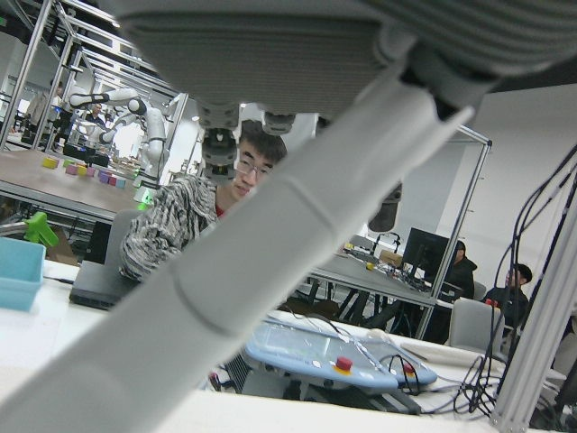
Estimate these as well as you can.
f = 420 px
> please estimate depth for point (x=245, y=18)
Depth: 7.2 cm.
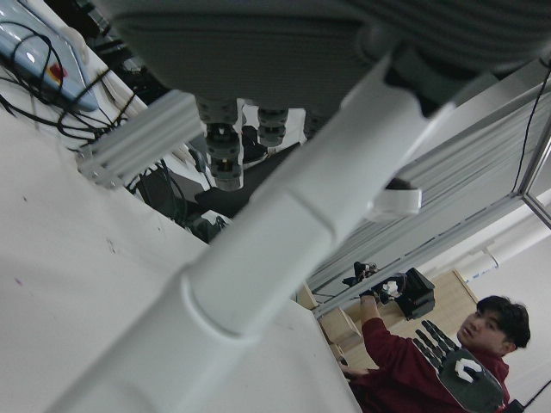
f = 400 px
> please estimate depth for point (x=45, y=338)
Depth: 34.1 cm.
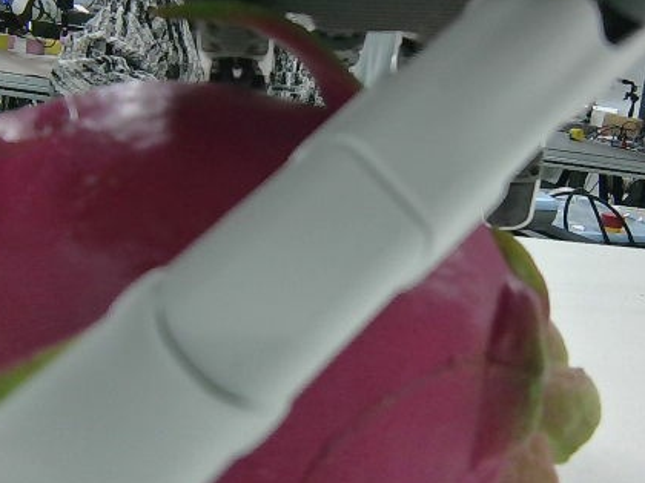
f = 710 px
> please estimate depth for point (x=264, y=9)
Depth: 9.9 cm.
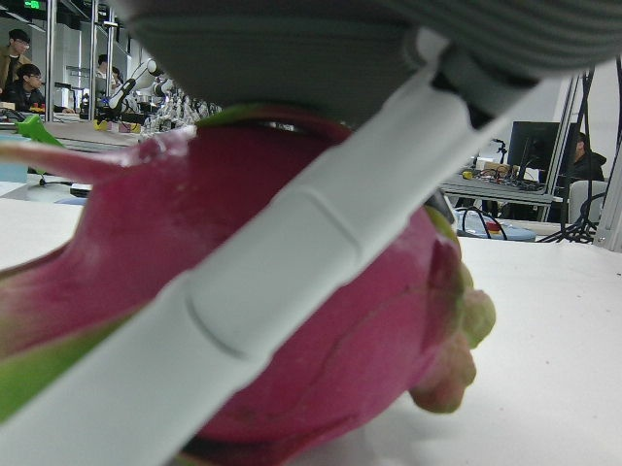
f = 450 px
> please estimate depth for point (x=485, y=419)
Depth: 18.1 cm.
